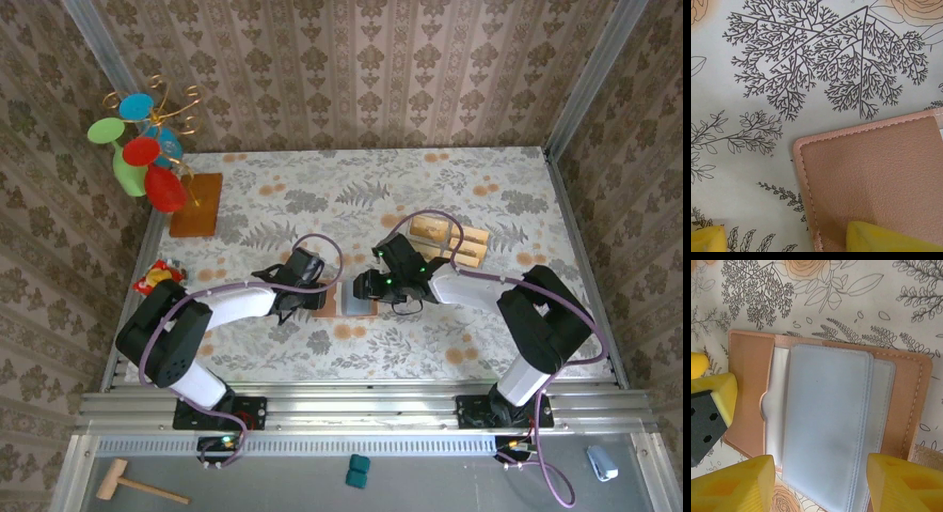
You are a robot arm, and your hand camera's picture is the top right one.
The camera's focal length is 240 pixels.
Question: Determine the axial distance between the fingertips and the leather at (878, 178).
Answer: about 1.3 cm

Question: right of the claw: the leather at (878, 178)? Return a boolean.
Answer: true

